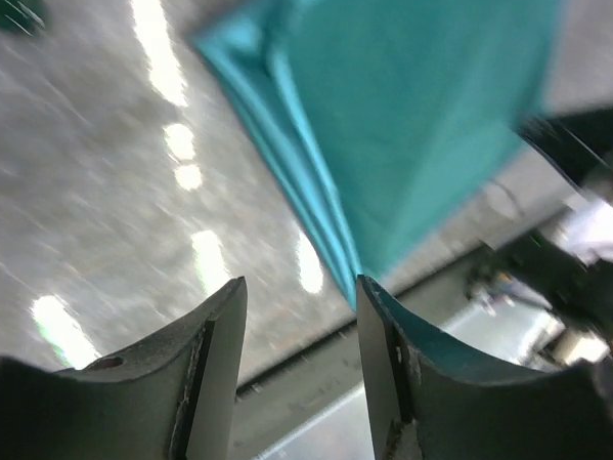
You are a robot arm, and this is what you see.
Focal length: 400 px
Q: Could you estimate how far the spot at pixel (117,150) is from the camera? A rough figure will do.
A: 16 centimeters
Q: Please report the distance between the lens and the spot at pixel (125,254). A rough figure will do.
A: 19 centimeters
Q: At what distance from the camera does the spot at pixel (74,31) appear? A rough figure will do.
A: 13 centimeters
